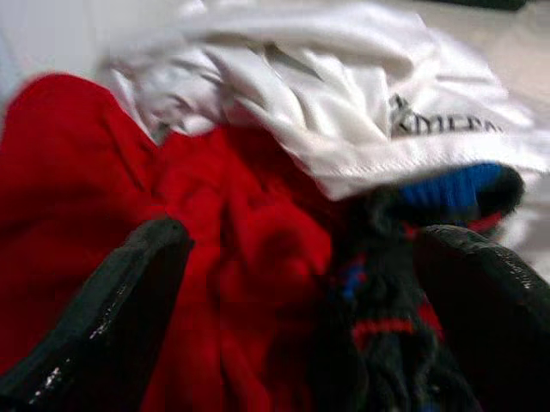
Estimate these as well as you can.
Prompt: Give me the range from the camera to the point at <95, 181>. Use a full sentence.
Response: From the lens, the point at <95, 181> is about 172 mm away.

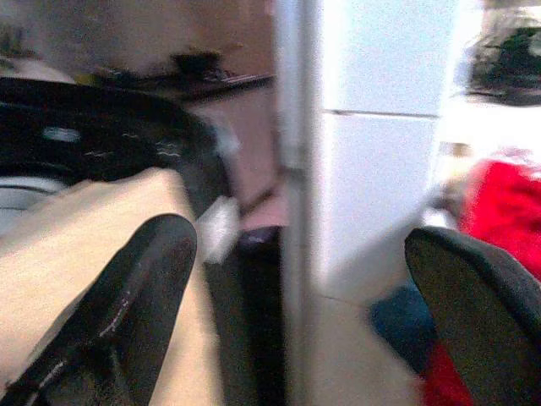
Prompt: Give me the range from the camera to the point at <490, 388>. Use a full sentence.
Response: From the lens, the point at <490, 388> is about 67 mm away.

